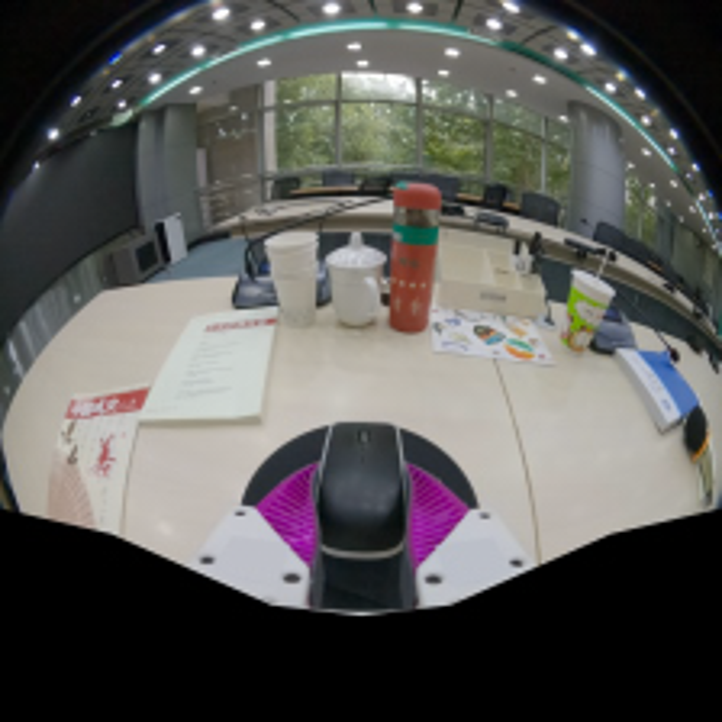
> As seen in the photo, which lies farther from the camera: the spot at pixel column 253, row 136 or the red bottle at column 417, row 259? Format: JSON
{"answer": "spot at pixel column 253, row 136"}
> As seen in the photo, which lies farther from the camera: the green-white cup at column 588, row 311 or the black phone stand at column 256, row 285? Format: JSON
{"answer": "black phone stand"}
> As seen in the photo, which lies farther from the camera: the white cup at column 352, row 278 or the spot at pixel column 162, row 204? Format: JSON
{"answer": "spot at pixel column 162, row 204"}
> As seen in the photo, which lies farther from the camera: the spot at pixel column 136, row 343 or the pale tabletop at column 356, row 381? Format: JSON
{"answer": "spot at pixel column 136, row 343"}
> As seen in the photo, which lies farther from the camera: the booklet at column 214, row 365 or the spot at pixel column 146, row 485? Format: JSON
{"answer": "booklet at column 214, row 365"}
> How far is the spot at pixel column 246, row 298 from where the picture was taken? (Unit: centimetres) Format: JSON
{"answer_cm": 50.6}
